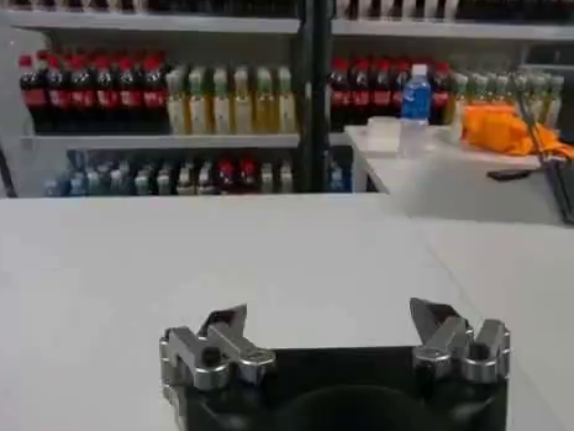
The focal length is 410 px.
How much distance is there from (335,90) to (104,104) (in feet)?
2.432

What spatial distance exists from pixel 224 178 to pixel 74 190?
0.499m

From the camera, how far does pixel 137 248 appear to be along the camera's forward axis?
0.558 meters

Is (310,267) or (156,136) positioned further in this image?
(156,136)

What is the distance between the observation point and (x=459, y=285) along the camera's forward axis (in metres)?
0.461

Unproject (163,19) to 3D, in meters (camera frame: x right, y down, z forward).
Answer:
(-0.367, -0.587, 1.270)

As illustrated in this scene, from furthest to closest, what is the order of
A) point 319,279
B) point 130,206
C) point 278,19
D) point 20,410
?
1. point 278,19
2. point 130,206
3. point 319,279
4. point 20,410

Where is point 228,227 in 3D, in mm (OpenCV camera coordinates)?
(-84, 19, 615)

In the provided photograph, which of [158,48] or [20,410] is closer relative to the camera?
[20,410]

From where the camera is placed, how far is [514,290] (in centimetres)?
45.0

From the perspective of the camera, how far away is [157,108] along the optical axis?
4.555 feet

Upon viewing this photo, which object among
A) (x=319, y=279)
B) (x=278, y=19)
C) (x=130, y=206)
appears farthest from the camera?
(x=278, y=19)

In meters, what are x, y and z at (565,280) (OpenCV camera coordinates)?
(0.340, 0.079, 0.466)

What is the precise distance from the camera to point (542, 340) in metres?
0.372

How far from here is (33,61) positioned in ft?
4.441

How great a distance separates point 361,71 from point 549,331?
1.175m

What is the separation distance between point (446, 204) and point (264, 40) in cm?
117.2

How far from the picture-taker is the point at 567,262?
506 mm

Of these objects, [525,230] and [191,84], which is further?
[191,84]

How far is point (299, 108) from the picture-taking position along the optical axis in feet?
4.497

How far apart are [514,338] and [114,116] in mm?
1371

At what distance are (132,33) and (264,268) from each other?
137.2 centimetres

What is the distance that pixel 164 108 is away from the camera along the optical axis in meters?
1.392
